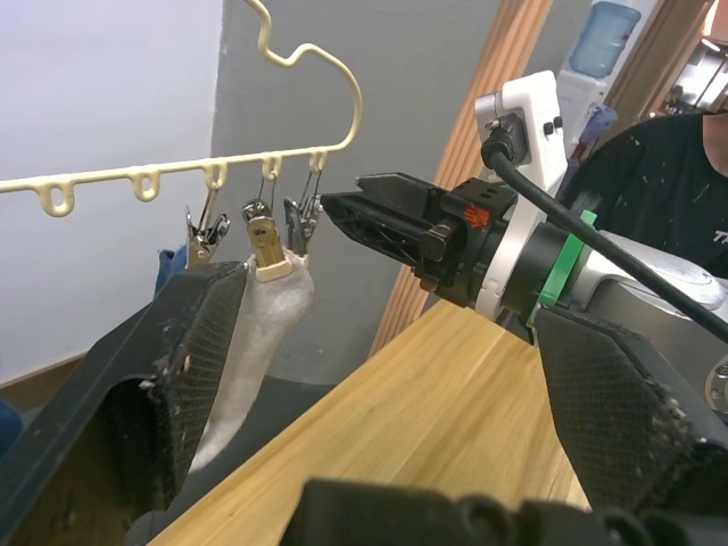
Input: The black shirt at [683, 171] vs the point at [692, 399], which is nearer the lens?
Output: The point at [692, 399].
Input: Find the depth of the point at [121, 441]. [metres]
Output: 0.062 metres.
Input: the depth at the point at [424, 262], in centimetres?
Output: 20.8 centimetres.
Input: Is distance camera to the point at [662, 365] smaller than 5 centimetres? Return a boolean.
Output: False
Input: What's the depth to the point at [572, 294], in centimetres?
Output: 19.5 centimetres.
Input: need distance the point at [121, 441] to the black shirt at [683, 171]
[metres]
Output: 1.110 metres.
